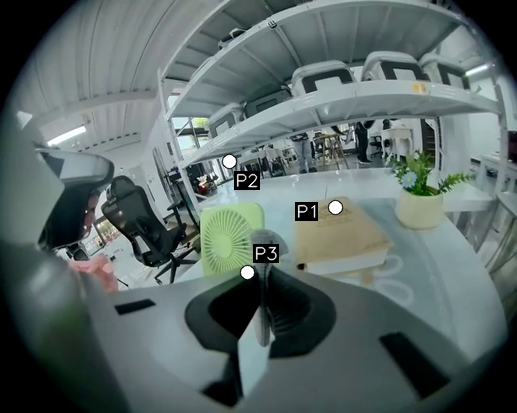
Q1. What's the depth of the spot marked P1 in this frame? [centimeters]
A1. around 28.2cm

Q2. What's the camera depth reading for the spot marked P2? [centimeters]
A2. around 133.7cm

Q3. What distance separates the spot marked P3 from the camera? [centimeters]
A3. around 8.5cm

